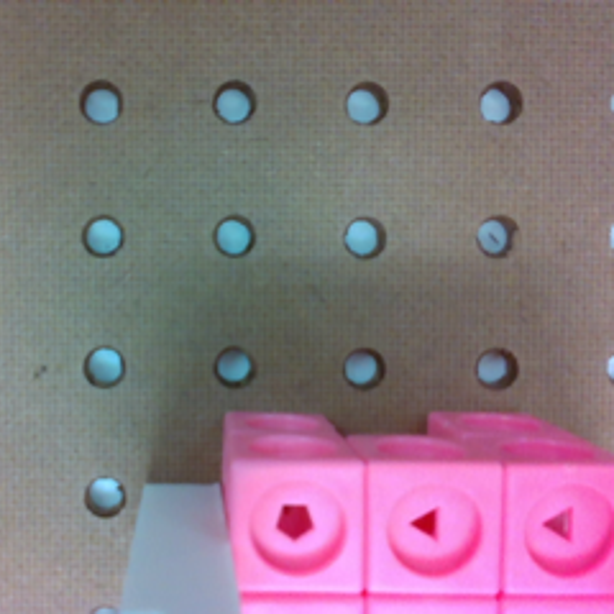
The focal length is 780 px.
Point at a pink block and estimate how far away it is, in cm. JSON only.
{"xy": [433, 492], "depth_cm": 11.4}
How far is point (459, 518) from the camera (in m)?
0.115
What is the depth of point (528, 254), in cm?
15.1
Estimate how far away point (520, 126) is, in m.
0.150
